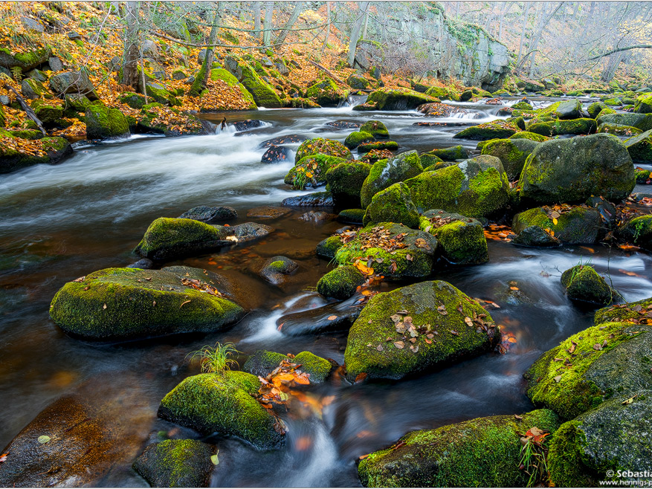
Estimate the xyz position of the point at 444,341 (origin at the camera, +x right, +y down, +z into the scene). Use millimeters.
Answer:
(1294, 1060, 4233)

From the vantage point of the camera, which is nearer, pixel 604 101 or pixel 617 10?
pixel 617 10

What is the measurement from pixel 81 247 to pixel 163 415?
17.7 ft

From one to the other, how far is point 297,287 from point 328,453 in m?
2.98

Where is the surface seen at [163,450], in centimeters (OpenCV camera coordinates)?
(-130, 166, 318)

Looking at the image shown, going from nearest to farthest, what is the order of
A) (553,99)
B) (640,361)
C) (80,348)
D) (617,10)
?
(640,361) → (80,348) → (617,10) → (553,99)

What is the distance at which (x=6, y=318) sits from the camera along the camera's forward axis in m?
5.43

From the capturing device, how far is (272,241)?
25.7ft

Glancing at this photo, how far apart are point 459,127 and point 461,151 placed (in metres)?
8.32

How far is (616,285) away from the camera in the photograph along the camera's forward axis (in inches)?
228

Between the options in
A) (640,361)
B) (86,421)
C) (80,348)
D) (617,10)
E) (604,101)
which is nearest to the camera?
(640,361)

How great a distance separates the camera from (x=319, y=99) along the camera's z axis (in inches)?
1005

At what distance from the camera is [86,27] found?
17.5 m

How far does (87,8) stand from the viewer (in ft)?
66.5

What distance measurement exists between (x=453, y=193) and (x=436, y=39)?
37.8 metres

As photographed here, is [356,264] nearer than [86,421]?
No

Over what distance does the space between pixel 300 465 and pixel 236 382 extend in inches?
37.6

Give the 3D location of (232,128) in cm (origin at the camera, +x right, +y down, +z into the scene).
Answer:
(-414, -513, 1743)

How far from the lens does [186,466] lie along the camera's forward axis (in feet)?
10.1

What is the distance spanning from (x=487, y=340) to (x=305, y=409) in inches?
86.7

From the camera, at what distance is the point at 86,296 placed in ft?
15.9

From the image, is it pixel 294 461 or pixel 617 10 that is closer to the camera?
pixel 294 461

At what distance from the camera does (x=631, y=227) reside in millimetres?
6900
